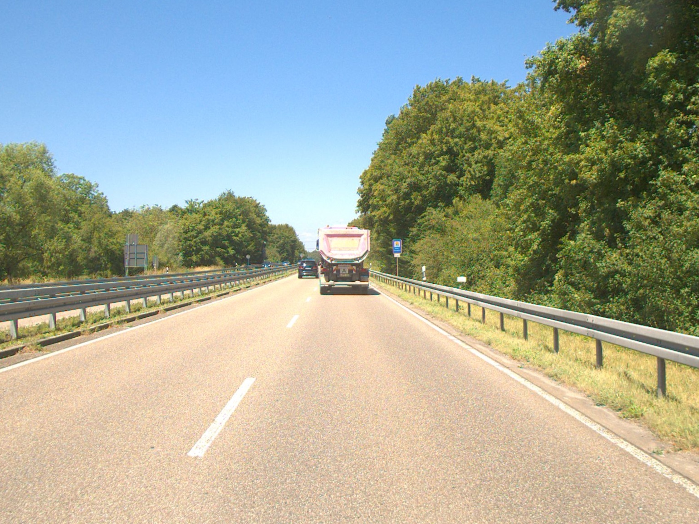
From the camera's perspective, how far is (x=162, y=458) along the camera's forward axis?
579 centimetres

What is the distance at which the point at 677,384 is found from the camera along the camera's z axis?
354 inches

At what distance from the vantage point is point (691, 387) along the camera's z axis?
887cm

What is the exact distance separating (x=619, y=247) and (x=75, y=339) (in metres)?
11.4

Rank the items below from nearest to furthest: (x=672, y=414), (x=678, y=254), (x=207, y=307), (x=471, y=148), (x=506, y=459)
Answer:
(x=506, y=459), (x=672, y=414), (x=678, y=254), (x=207, y=307), (x=471, y=148)

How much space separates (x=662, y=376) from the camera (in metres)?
9.77

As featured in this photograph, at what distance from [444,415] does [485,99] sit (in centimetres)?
4964

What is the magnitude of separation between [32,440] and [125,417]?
1051 mm

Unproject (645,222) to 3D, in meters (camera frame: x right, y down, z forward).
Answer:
(5.50, -0.69, 13.64)

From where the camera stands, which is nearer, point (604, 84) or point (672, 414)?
point (672, 414)

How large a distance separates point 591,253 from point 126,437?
38.5 feet

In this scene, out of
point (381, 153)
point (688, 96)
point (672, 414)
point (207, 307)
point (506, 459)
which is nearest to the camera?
point (506, 459)

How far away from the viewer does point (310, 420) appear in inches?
284

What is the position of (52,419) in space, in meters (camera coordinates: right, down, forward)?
(-2.90, 1.47, 7.14)

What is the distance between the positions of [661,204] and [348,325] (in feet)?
25.0

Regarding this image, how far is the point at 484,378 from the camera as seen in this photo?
9.63 metres

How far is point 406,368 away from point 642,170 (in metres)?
7.79

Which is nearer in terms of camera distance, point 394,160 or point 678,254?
point 678,254

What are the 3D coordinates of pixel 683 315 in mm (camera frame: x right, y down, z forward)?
(5938, 910, 13057)

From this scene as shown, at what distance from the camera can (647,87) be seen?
52.8 feet

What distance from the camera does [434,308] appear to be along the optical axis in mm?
23239

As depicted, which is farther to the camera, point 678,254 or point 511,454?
point 678,254

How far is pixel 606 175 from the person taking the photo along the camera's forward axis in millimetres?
15989
